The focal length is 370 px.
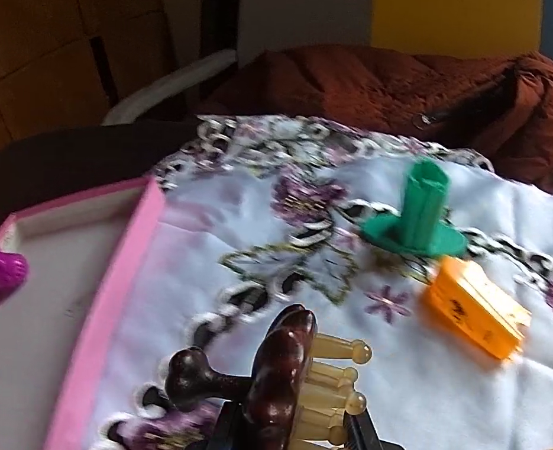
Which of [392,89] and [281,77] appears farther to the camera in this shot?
[281,77]

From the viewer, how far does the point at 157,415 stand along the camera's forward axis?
169 millimetres

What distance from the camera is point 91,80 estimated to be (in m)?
1.06

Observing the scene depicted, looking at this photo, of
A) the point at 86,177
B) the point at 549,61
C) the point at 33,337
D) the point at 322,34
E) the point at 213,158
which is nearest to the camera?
the point at 33,337

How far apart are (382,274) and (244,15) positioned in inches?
36.36

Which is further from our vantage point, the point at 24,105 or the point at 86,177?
the point at 24,105

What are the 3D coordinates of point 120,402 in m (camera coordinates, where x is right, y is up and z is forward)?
(-0.091, -0.096, 0.175)

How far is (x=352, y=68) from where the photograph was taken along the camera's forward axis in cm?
65.2

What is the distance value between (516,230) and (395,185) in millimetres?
111

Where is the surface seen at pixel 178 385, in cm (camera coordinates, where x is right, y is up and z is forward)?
(-3.3, -5.2, 10.9)

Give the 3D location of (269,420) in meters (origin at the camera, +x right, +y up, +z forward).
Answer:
(-0.002, -0.050, 0.084)

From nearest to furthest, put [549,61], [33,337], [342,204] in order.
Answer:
[33,337], [342,204], [549,61]

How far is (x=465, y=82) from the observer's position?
520 millimetres

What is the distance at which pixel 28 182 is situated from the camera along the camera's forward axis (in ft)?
1.54

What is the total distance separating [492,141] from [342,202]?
13.21 inches

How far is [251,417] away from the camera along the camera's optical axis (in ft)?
0.28

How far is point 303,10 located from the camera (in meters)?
0.81

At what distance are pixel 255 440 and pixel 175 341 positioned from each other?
0.443 ft

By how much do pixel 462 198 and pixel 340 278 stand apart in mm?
148

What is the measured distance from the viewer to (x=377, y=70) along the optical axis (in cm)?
64.7

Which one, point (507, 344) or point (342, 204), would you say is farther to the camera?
point (342, 204)

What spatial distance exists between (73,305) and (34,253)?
0.12 meters

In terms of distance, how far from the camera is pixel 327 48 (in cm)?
71.2
